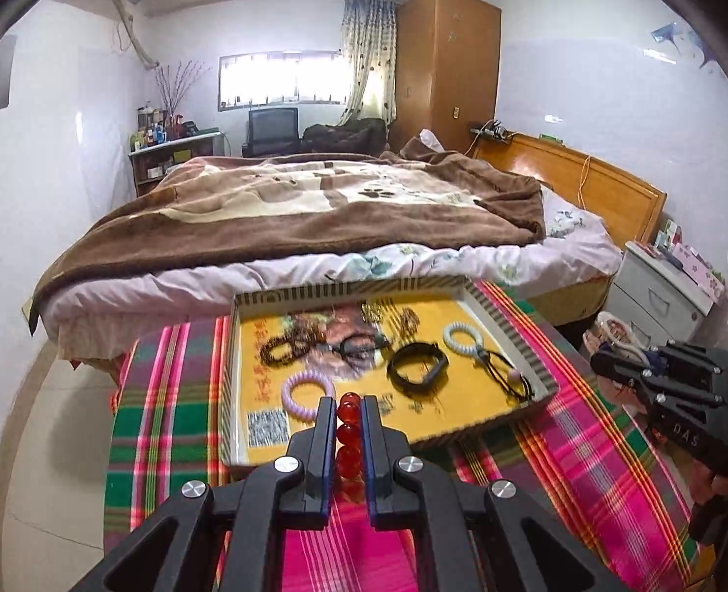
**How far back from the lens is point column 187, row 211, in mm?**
717 mm

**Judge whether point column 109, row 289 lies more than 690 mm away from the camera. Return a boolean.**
false

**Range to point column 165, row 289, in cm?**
49.6 cm

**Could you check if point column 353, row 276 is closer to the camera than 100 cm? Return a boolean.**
true

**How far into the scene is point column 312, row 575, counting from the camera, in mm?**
140 mm

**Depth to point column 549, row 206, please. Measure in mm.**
1135 mm

